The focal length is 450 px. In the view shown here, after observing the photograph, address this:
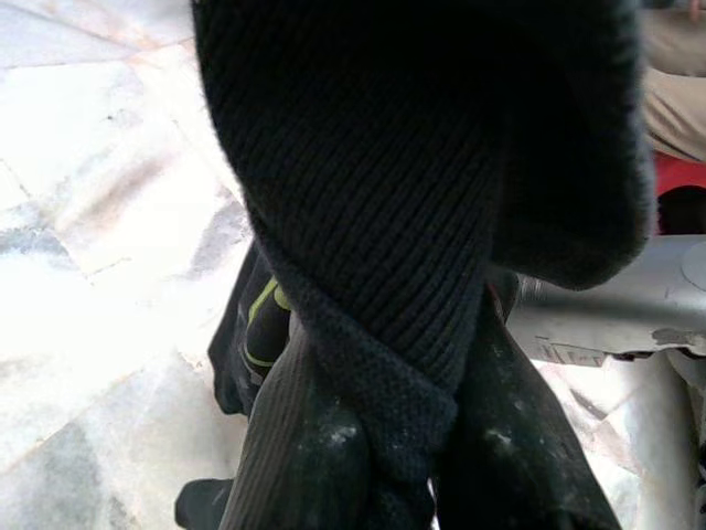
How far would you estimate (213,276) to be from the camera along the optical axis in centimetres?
86.3

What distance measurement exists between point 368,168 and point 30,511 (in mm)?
824

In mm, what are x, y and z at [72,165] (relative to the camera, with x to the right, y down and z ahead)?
(-556, -195, 859)

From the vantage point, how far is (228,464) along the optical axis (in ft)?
2.414

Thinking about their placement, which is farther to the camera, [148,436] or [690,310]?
[148,436]

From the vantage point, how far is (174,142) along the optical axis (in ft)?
3.132

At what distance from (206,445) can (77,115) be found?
0.709 m

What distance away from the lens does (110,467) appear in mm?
680

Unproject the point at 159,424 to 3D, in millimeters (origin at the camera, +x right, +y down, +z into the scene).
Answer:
(-325, 260, 725)

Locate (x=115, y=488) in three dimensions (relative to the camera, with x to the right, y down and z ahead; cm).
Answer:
(-36.9, 33.9, 67.1)

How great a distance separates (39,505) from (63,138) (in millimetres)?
654

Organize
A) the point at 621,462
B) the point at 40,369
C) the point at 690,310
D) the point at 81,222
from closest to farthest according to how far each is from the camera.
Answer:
1. the point at 690,310
2. the point at 40,369
3. the point at 81,222
4. the point at 621,462

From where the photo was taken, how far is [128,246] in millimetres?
828

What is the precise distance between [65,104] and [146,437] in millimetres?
692

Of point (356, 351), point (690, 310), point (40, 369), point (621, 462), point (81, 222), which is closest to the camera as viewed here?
point (356, 351)

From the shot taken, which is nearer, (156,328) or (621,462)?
(156,328)

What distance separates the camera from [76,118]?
0.902 m

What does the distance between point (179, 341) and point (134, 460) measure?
0.198 meters

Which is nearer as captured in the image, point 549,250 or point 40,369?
point 549,250

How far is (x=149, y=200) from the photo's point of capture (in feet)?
2.890

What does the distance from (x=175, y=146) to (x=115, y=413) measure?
1.802 feet

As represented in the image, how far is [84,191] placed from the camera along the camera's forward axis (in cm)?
84.5

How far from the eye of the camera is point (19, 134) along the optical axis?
85.3 cm
